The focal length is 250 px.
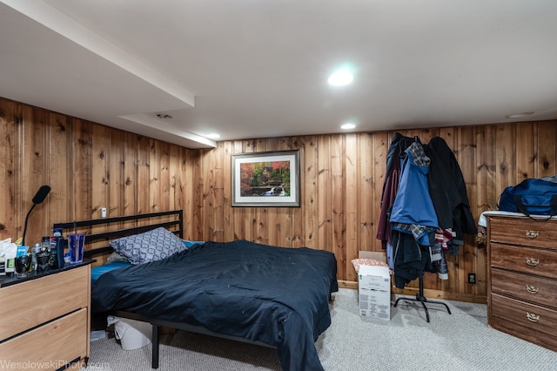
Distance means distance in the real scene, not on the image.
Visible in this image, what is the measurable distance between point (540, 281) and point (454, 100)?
1827mm

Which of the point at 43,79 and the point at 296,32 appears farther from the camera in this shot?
the point at 43,79

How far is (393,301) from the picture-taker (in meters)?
3.14

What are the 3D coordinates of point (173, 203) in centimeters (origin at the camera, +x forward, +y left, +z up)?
(385, 162, -28)

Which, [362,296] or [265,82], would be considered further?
[362,296]

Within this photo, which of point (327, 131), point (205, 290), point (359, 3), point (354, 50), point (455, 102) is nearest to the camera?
point (359, 3)

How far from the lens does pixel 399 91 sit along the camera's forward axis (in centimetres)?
214

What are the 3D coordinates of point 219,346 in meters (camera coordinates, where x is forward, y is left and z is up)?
(2.25, 0.53, -1.45)

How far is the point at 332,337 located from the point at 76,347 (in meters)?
2.12

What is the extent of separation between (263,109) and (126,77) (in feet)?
4.15

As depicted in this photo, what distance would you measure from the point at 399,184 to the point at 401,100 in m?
0.89

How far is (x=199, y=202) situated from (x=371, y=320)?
3057 mm

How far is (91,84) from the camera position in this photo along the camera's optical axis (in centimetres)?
175

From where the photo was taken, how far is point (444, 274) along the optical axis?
2885mm

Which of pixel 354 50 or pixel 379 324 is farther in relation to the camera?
pixel 379 324

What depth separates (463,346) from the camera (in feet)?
7.36

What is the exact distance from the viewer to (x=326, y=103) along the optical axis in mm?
2424

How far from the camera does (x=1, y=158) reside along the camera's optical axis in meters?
1.97

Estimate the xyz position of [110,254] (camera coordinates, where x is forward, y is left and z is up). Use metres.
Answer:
(2.79, 1.89, -0.77)

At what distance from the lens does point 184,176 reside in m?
4.12

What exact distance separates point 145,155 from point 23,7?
8.02 ft

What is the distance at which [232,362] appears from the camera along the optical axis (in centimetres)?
203

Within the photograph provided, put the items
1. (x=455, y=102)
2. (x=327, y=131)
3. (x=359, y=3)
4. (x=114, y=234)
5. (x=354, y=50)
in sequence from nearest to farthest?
1. (x=359, y=3)
2. (x=354, y=50)
3. (x=455, y=102)
4. (x=114, y=234)
5. (x=327, y=131)
